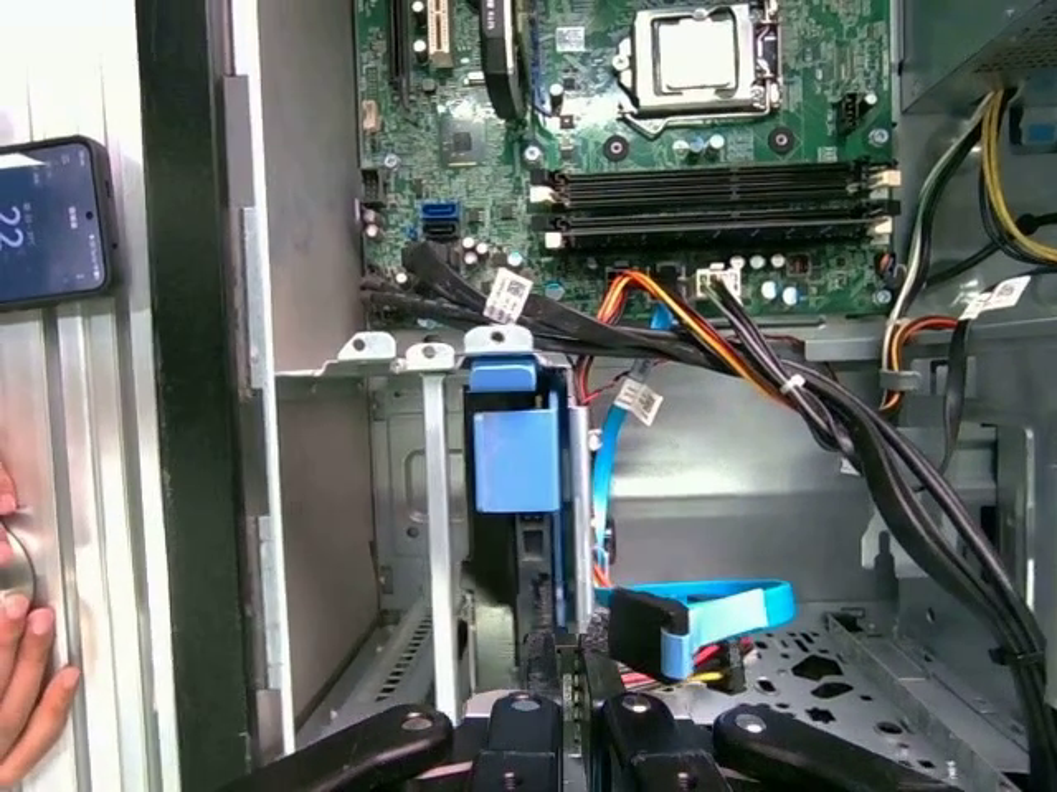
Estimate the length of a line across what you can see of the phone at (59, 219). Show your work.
Real span ≈ 8.0 cm
Edge pixels: (59, 137), (59, 301)
Span in pixels = 301 − 137 = 164 px
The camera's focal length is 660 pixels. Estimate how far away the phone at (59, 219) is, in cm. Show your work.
Distance from the camera = focal length × real span ÷ span in pixels = 660 × 8.0 ÷ 164 = 32.2 cm
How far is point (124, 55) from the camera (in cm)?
32.8
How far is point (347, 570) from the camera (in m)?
0.28
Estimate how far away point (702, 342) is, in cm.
25.5
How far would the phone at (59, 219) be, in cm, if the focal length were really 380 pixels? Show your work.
Distance from the camera = focal length × real span ÷ span in pixels = 380 × 8.0 ÷ 164 = 18.5 cm
